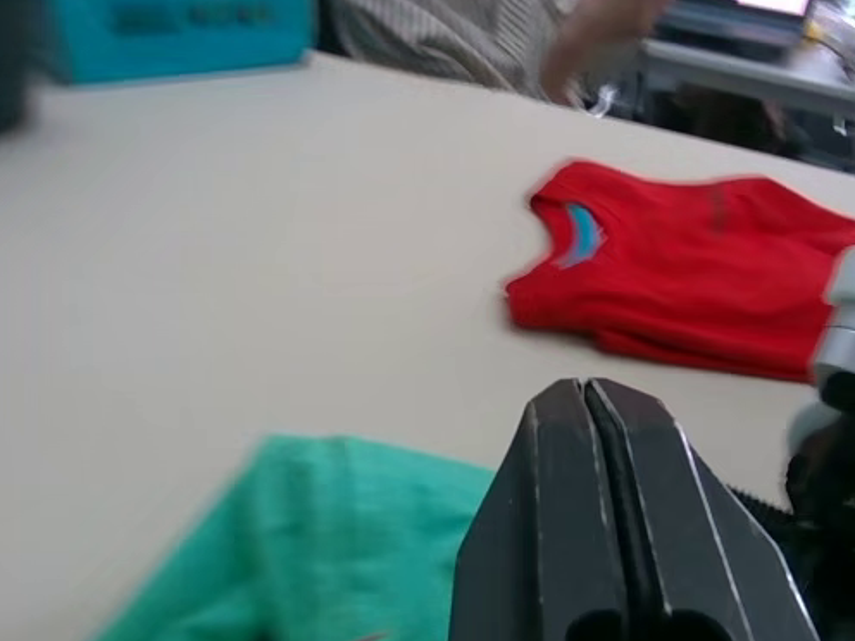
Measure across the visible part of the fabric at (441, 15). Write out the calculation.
Actual span ≈ 29.8 cm
Edges: (337, 15), (562, 15)
Span in pixels = 562 - 337 = 225 px
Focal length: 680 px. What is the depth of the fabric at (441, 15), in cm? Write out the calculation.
Distance from the camera = focal length · actual span / span in pixels = 680 · 29.8 / 225 = 90.1 cm
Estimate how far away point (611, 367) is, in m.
0.32
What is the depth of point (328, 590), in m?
0.16
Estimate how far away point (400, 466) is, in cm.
19.8
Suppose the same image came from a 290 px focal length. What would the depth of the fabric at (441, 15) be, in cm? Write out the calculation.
Distance from the camera = focal length · actual span / span in pixels = 290 · 29.8 / 225 = 38.4 cm
